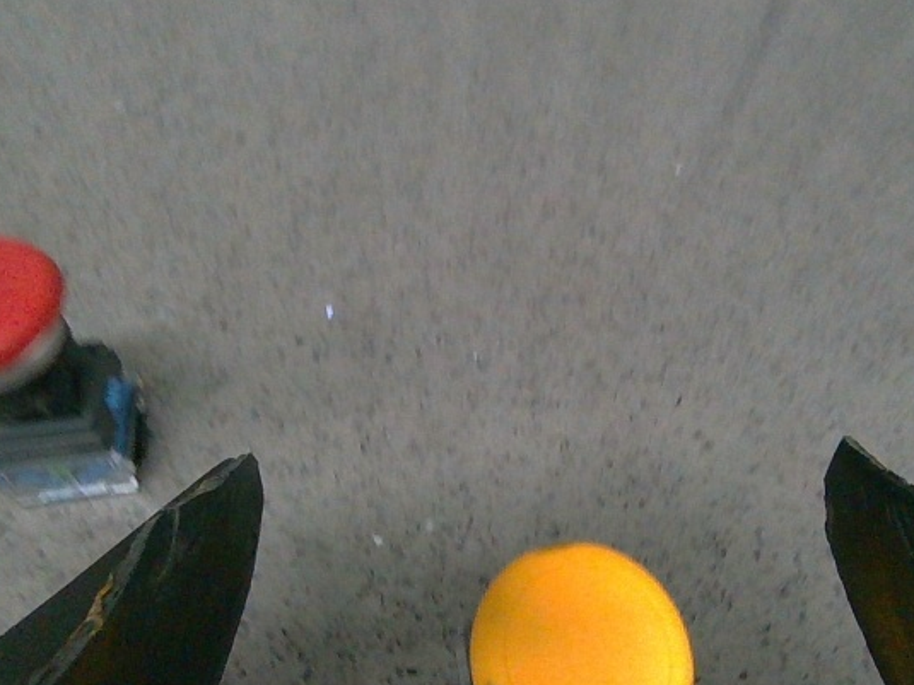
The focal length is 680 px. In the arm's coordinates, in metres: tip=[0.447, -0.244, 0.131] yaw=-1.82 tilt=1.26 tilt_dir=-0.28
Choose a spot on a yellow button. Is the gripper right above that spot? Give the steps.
Yellow button: at (578, 638)
Where the gripper would land: (458, 655)
Error right in the image ≈ 0.013 m
Error up in the image ≈ -0.016 m (as if seen from straight overhead; perspective puts the point's pixel above the landing spot)
Image right, in the arm's axes = (cos(yaw), sin(yaw)) = (cos(-1.82), sin(-1.82)) = (-0.247, -0.969)
Image up, in the arm's axes = (-sin(yaw), cos(yaw)) = (0.969, -0.247)
Move = error right × image right + error up × image up = 0.013 × (-0.247, -0.969) + (-0.016) × (0.969, -0.247) = (-0.019, -0.009) m
Goal = tip + move = (0.447, -0.244) + (-0.019, -0.009) = (0.428, -0.253) m
Length of the move = √((-0.019)² + (-0.009)²) = 0.021 m
Lined up (within 0.02 m)? 0.021 ≥ 0.02, so no
